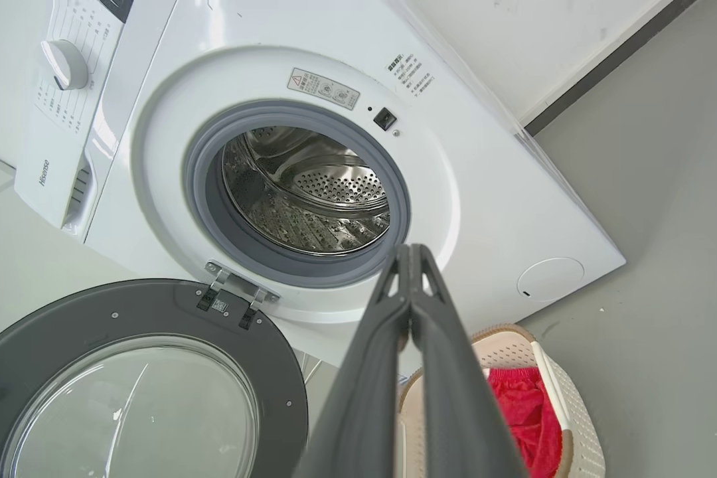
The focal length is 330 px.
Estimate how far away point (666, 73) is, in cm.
73.8
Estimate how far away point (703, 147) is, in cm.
58.1
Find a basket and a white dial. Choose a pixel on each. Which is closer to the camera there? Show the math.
Basket: at (505, 346), depth ≈ 54.6 cm
White dial: at (63, 62), depth ≈ 35.7 cm
Comparison: 35.7 < 54.6
Closer to the camera: white dial
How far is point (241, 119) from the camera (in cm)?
41.7
